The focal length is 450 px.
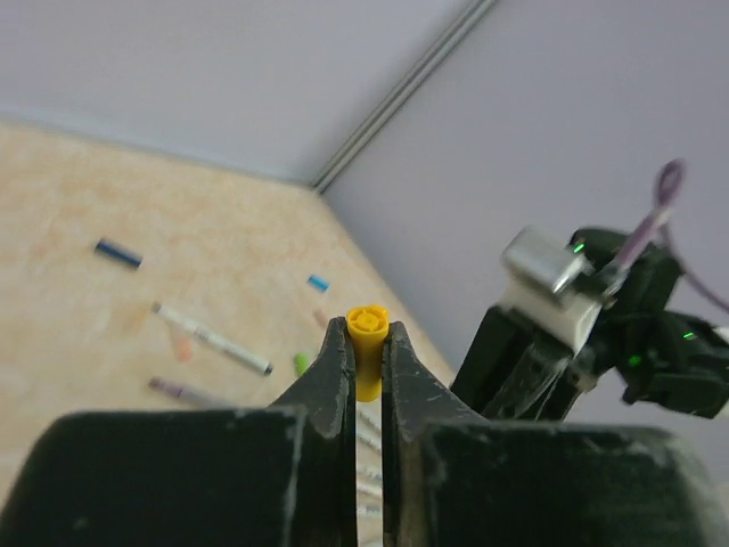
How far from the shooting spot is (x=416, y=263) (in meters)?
0.91

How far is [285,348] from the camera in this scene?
0.53 meters

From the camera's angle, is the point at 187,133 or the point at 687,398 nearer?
the point at 687,398

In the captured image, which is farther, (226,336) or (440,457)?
(226,336)

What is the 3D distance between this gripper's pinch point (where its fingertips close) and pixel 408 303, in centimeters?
76.7

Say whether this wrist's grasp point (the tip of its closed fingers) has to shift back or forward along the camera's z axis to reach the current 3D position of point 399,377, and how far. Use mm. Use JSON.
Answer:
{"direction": "back", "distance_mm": 55}

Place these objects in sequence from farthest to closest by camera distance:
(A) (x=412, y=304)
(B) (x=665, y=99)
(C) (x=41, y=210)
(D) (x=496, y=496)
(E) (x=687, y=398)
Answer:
(A) (x=412, y=304) → (B) (x=665, y=99) → (C) (x=41, y=210) → (E) (x=687, y=398) → (D) (x=496, y=496)

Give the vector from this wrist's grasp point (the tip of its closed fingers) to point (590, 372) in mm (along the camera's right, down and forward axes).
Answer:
(153, 49, 160)

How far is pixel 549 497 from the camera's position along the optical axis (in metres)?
0.03

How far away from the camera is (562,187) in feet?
2.56

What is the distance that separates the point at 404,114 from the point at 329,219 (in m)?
0.27

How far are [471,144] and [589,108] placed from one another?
0.21 m

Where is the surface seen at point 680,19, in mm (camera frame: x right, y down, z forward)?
(487, -399, 692)

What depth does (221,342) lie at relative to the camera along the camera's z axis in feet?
1.47

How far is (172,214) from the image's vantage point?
54.5 centimetres

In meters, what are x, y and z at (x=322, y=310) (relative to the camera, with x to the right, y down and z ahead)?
(-0.068, 0.052, 0.643)

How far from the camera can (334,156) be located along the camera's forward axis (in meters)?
0.96

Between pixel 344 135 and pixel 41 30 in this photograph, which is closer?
pixel 41 30

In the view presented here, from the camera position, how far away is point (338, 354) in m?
0.11

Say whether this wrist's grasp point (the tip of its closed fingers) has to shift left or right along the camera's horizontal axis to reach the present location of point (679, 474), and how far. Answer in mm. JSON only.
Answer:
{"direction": "right", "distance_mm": 21}

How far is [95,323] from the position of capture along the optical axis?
37.1cm

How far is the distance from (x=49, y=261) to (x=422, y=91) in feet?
2.39

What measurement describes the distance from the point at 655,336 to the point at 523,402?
0.13 metres

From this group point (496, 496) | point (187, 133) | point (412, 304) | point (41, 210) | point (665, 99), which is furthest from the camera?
point (412, 304)

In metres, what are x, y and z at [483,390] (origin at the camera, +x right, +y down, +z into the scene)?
(0.072, 0.074, 0.285)

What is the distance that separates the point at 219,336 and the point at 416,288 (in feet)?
1.68

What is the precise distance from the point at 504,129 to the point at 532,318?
63.3cm
